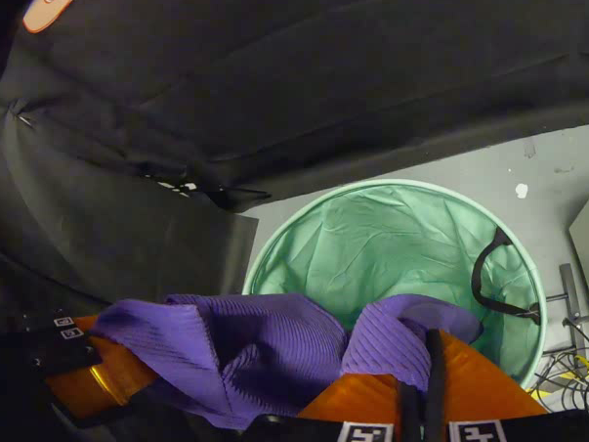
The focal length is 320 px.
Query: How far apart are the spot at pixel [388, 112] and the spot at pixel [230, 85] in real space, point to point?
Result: 43.2cm
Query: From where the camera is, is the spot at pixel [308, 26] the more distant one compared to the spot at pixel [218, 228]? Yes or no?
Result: no
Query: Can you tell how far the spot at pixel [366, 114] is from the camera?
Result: 79.6cm
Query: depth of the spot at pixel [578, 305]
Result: 51.0cm
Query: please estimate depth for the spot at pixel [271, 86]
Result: 70.0cm
